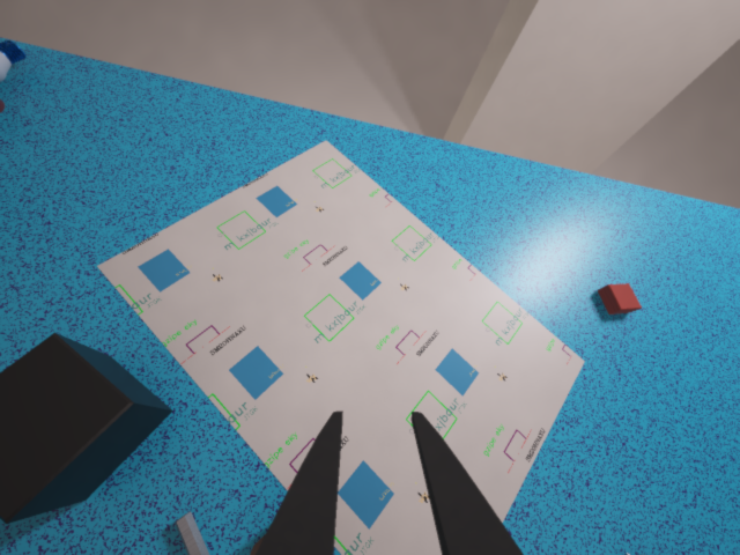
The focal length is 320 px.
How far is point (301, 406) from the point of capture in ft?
0.649

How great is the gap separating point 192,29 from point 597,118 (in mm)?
2023

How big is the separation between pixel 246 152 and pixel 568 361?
1.052 ft

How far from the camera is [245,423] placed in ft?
0.616

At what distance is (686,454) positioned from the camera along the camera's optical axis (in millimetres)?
234

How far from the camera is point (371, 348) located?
0.731 ft

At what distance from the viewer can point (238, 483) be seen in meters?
0.175

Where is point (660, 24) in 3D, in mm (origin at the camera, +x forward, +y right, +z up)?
(965, 888, 771)

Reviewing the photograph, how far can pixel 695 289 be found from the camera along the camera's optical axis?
0.313m

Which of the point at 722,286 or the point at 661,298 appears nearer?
the point at 661,298

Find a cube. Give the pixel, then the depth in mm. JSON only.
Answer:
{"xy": [67, 426], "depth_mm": 131}

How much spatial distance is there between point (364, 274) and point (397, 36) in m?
2.411

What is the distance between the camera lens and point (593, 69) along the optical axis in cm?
109.1

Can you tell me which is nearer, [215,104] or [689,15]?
[215,104]

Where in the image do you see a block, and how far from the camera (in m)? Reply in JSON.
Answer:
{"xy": [619, 298], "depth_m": 0.271}

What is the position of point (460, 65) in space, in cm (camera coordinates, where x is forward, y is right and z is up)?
(206.1, 59.2, 138.3)

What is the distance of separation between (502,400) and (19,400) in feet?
0.853

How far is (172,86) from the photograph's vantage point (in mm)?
298
